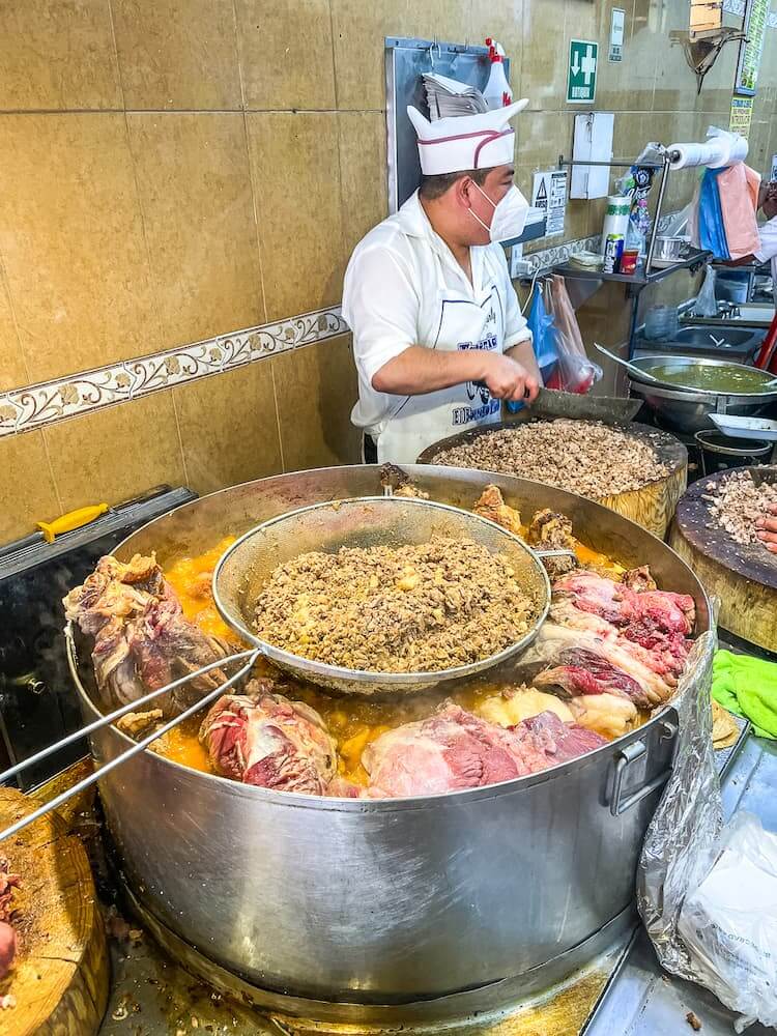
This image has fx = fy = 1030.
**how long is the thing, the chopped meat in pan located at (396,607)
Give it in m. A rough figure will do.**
0.4

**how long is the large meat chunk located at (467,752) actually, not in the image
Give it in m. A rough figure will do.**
0.3

